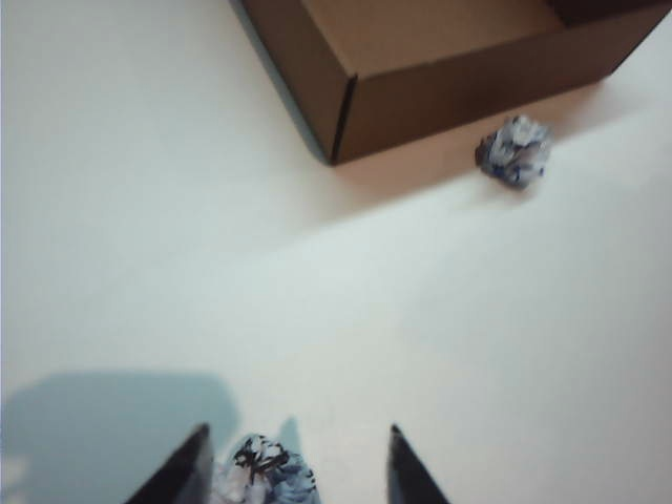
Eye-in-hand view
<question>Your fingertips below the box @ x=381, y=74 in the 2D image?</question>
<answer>Yes.</answer>
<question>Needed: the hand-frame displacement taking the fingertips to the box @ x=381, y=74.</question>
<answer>Right: 0.023 meters / up: 0.048 meters / forward: 0.145 meters.</answer>
